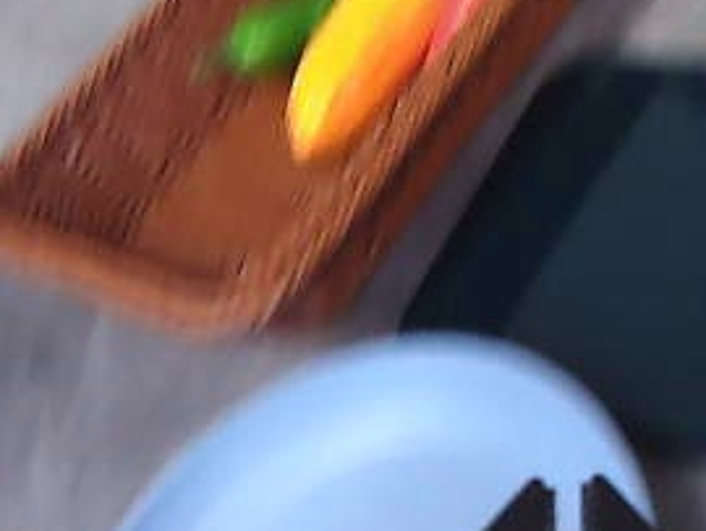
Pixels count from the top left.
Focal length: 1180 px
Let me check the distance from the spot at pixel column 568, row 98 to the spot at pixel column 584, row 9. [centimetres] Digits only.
6.0
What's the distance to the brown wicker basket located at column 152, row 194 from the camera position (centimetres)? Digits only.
55.4
